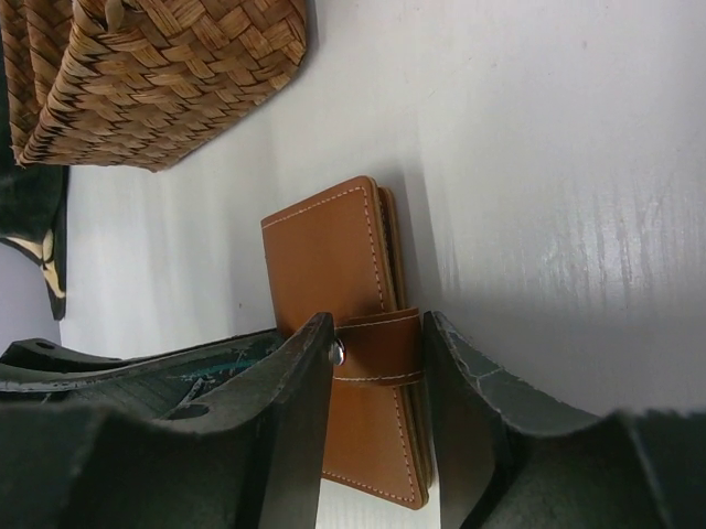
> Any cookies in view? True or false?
false
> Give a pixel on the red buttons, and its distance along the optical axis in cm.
I can't see the red buttons here.
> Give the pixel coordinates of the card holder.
<331, 259>
